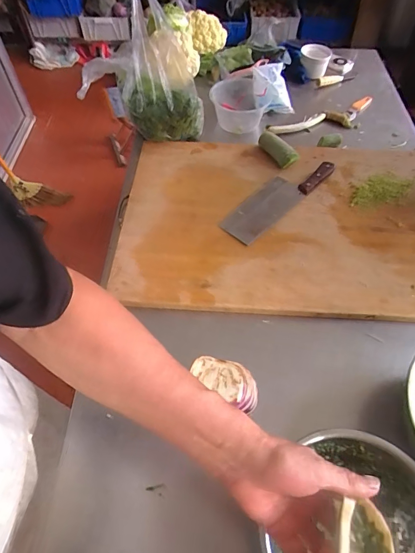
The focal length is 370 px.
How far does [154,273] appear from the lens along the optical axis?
73.6cm

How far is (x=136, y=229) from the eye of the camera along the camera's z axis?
2.634 feet

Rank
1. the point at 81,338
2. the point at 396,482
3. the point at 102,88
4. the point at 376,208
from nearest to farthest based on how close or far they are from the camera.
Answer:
the point at 81,338 → the point at 396,482 → the point at 376,208 → the point at 102,88

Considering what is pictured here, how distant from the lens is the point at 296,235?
0.794 meters

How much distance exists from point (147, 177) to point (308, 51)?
2.407ft

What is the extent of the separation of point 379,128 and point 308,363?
2.491ft

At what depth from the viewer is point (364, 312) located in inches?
27.59

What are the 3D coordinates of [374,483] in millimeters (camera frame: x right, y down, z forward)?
(164, 205, 362)

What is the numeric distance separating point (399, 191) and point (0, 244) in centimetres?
87.3

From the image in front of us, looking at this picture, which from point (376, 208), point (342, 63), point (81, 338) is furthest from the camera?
point (342, 63)

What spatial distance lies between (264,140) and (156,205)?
1.143ft

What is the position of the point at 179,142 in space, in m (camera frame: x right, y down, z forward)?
(-0.075, -0.361, 0.990)

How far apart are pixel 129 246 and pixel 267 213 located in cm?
31.5

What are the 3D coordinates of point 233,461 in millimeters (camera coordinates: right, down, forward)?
(25, 176, 350)

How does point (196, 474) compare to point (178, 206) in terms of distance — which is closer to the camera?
point (196, 474)

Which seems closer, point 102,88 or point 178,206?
point 178,206

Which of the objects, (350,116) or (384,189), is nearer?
(384,189)

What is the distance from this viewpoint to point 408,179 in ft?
2.962

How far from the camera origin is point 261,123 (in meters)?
1.121

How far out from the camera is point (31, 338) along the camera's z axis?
13.93 inches

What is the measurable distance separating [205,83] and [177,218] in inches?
28.05

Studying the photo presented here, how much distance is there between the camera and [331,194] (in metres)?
0.872

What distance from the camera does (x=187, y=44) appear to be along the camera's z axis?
44.11 inches
